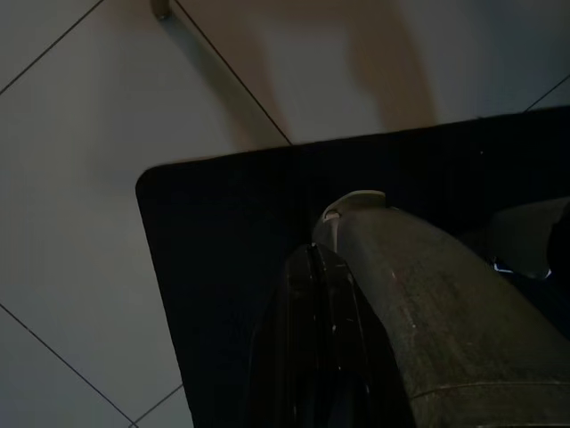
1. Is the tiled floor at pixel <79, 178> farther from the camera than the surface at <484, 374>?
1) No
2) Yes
2
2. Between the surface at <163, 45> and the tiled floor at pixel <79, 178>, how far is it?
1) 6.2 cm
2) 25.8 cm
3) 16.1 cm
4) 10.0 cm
2
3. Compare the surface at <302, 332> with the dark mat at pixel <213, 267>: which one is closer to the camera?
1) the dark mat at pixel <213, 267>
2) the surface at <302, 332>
2
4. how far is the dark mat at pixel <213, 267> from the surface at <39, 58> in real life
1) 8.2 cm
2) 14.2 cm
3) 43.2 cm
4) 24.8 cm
3
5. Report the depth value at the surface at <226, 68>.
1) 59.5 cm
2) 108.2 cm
1
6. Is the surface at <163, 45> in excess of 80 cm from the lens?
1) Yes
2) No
2
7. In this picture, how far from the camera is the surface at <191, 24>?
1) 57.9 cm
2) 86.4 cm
1
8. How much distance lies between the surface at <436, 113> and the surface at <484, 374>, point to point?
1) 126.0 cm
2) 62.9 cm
2
